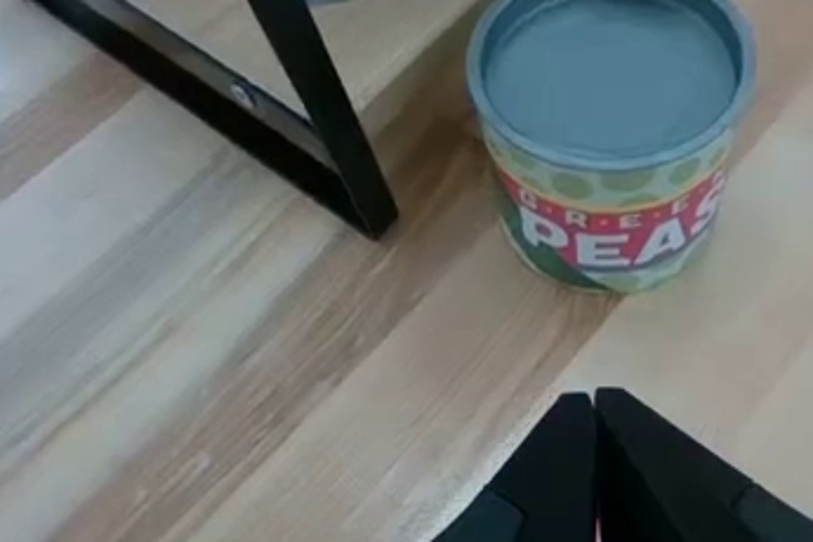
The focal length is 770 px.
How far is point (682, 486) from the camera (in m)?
0.07
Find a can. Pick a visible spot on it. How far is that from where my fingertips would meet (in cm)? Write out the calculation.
Where the fingertips would meet: pixel (589, 426), depth ≈ 11.0 cm
Can: pixel (613, 55), depth ≈ 17.8 cm
Forward = object depth - fingertip depth = 17.8 - 11.0 = 6.8 cm
Right of the fingertips ≈ 1.2 cm
Down from the fingertips ≈ -7.5 cm
Total distance = sqrt(forward^2 + right^2 + down^2) = sqrt(6.8^2 + 1.2^2 + (-7.5)^2) = 10.2 cm
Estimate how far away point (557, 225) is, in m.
0.18
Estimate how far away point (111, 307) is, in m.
0.22
